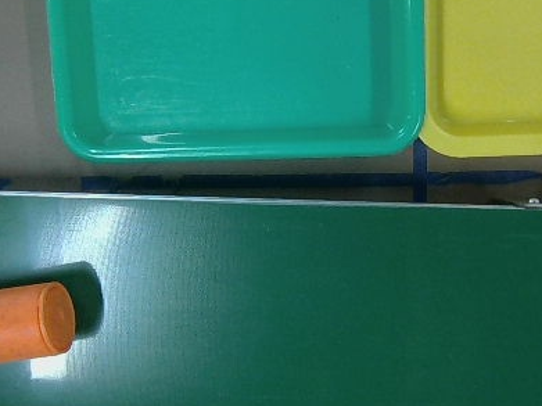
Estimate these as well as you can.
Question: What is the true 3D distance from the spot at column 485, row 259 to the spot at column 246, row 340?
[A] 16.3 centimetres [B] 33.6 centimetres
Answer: [A] 16.3 centimetres

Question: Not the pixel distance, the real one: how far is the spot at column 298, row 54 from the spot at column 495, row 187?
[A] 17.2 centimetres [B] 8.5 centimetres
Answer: [A] 17.2 centimetres

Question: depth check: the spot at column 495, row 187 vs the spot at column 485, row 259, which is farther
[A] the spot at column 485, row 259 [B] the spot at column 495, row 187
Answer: [B] the spot at column 495, row 187

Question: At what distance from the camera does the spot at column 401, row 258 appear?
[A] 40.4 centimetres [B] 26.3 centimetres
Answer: [A] 40.4 centimetres

